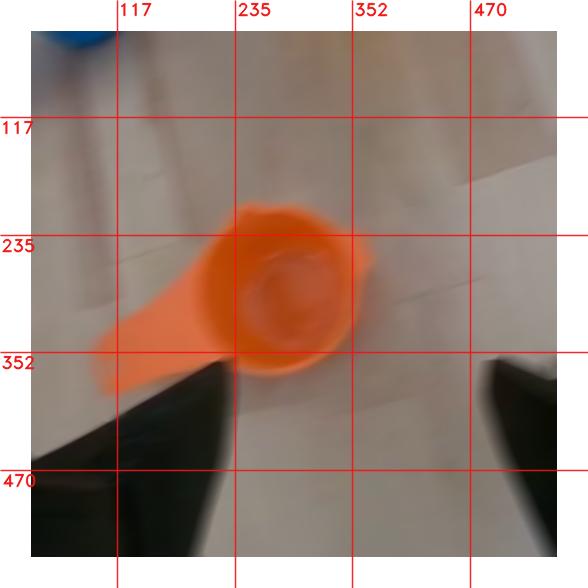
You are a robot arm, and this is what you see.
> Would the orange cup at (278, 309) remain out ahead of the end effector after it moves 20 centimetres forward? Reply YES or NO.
NO
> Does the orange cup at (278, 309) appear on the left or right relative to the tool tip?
left
